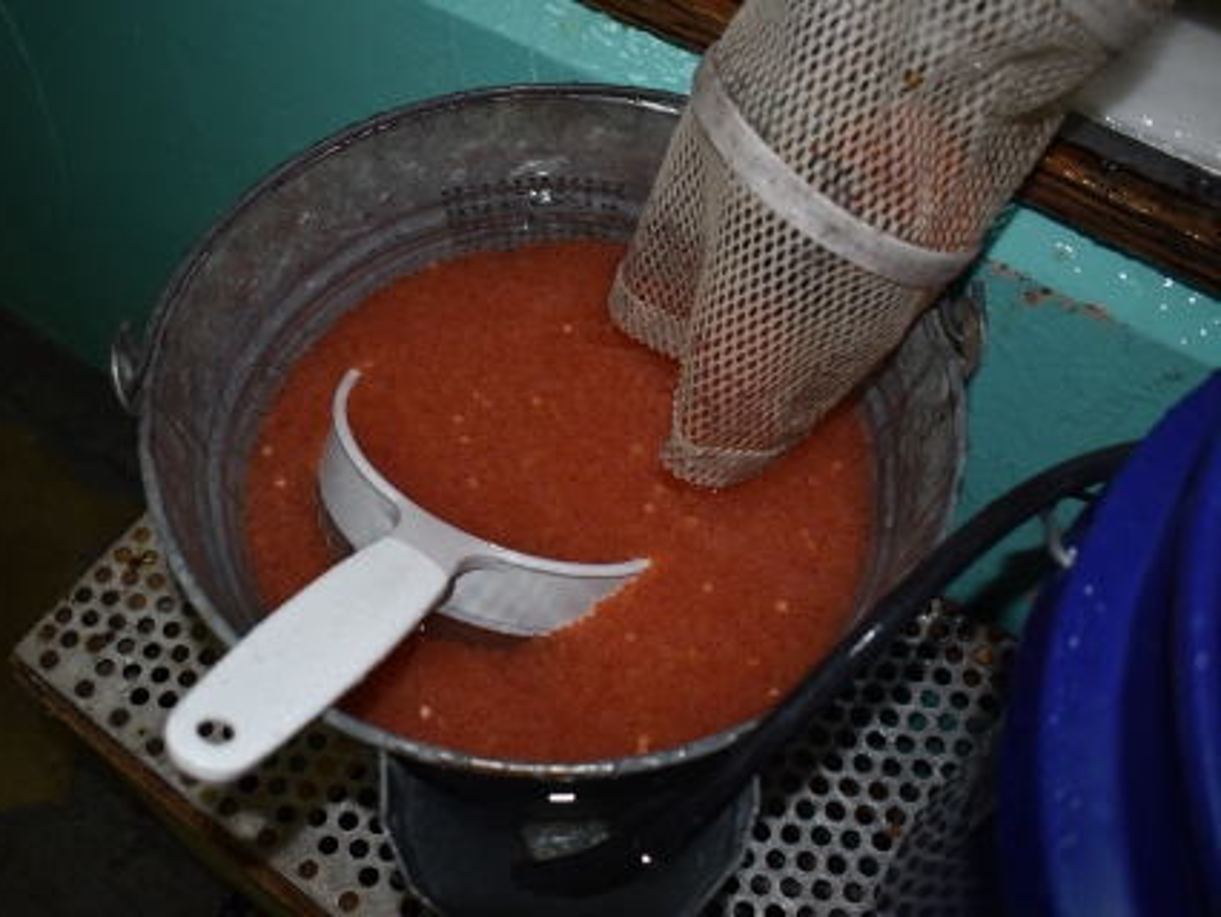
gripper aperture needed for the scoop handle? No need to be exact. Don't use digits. Forty-four millimetres.
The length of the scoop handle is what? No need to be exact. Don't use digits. One hundred thirty-six millimetres.
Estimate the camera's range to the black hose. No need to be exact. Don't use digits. Six hundred thirty-eight millimetres.
